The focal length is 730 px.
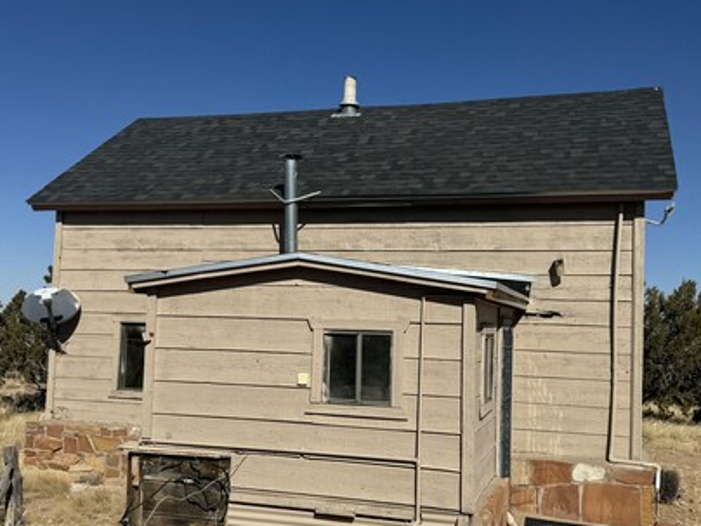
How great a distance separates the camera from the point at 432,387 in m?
6.67

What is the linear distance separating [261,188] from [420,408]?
5296mm

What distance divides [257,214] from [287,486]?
16.2ft

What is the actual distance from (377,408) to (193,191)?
557 cm

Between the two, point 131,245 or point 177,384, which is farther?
point 131,245

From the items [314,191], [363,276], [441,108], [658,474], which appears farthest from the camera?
[441,108]

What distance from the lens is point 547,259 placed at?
31.2ft

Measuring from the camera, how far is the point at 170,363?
7.46 metres

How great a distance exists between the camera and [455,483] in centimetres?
649

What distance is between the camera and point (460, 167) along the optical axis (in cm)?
1058

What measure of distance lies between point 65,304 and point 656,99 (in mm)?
9802

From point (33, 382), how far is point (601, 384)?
14.8 m

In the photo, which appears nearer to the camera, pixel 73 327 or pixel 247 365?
pixel 247 365

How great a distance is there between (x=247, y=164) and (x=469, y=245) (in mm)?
4104

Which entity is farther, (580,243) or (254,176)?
(254,176)

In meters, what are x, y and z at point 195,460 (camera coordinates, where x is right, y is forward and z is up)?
(-1.55, 7.20, -1.97)

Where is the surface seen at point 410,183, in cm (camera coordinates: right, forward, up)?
(85, 1033, 112)

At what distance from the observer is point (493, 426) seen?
782cm

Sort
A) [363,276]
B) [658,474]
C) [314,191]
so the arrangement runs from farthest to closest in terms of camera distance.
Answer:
[314,191] → [658,474] → [363,276]

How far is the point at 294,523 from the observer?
6.90 meters

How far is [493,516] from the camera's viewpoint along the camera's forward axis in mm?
7106

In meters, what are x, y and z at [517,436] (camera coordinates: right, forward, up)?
(2.16, 9.31, -2.24)

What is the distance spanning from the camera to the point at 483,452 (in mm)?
7056
